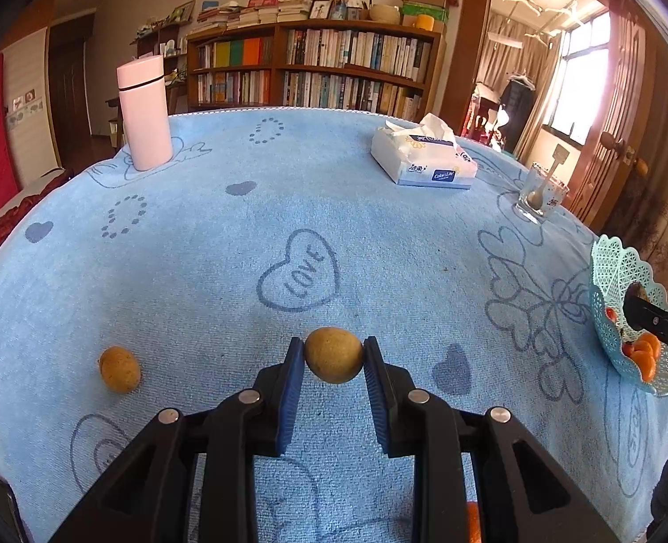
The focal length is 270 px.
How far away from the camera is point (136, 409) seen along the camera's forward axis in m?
0.108

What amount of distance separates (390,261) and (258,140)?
0.896ft

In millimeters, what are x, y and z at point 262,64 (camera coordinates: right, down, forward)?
(-394, -1149, 1152)

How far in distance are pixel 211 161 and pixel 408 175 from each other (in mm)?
245

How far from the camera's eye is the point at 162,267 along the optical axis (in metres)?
0.177

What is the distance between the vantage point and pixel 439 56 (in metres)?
0.820

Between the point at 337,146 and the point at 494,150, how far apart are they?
1.114 ft

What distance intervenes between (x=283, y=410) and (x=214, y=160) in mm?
326

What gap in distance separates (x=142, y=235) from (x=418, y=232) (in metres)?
0.251

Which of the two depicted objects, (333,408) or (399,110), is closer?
(333,408)

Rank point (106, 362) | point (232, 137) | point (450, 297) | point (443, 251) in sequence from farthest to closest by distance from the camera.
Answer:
point (232, 137), point (443, 251), point (450, 297), point (106, 362)

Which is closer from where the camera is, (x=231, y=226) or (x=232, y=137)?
(x=231, y=226)

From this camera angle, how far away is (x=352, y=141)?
0.370 metres

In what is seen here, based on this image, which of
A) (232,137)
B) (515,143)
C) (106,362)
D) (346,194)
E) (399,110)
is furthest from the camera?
(515,143)

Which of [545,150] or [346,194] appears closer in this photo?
[346,194]

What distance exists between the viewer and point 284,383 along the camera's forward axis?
83 millimetres

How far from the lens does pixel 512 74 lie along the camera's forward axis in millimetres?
2775

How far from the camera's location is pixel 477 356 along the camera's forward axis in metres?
0.164

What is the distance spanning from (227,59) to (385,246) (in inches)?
72.81

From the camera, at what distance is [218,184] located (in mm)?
259

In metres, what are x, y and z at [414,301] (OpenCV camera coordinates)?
(0.058, 0.022, 0.191)

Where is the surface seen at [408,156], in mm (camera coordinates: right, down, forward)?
(85, -132, 286)

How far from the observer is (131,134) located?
24.9cm
